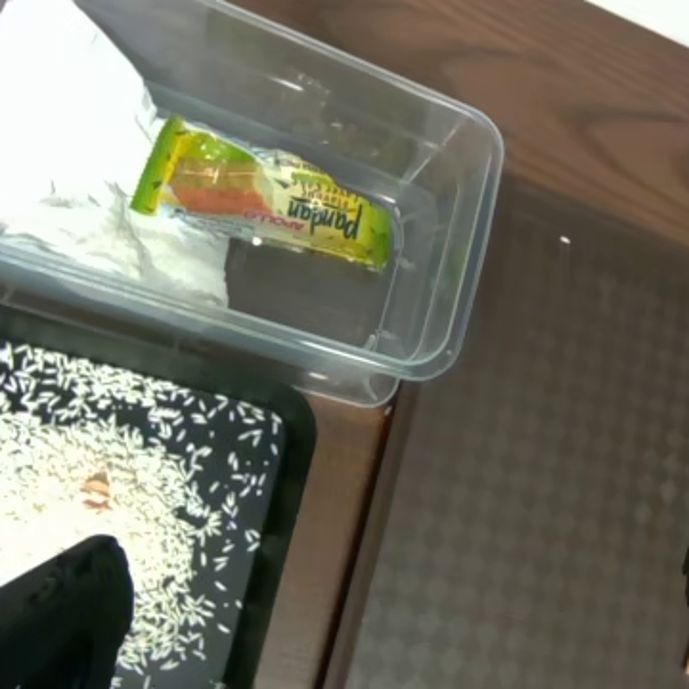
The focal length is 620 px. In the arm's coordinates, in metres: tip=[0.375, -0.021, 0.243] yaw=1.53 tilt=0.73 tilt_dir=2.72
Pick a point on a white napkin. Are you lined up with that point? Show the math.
White napkin: pixel (66, 123)
Spot straight below the gripper: (251, 505)
Error right in the image ≈ -0.102 m
Error up in the image ≈ 0.181 m
Image right, in the arm's axes = (cos(yaw), sin(yaw)) = (cos(1.53), sin(1.53)) = (0.041, 0.999)
Image up, in the arm's axes = (-sin(yaw), cos(yaw)) = (-0.999, 0.041)
Move = error right · image right + error up · image up = -0.102 · (0.041, 0.999) + 0.181 · (-0.999, 0.041) = (-0.185, -0.094) m
New position = tip + move = (0.375, -0.021) + (-0.185, -0.094) = (0.190, -0.115) m
Length of the move = √((-0.185)² + (-0.094)²) = 0.208 m
Lined up (within 0.02 m)? 0.208 ≥ 0.02, so no
